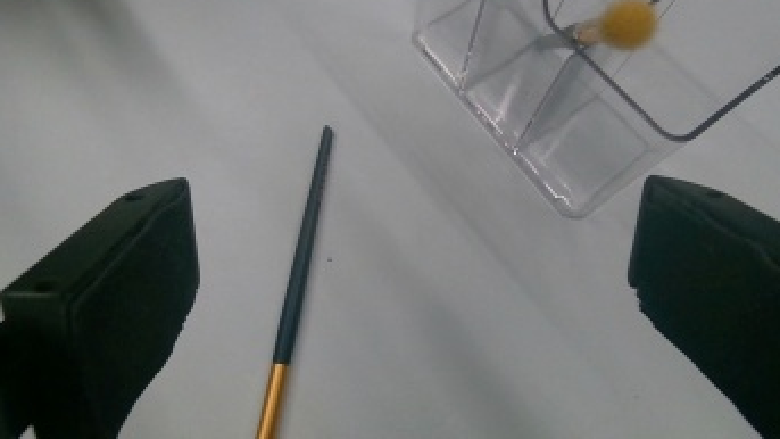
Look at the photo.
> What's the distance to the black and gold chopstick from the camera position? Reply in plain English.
The black and gold chopstick sits 21 centimetres from the camera.
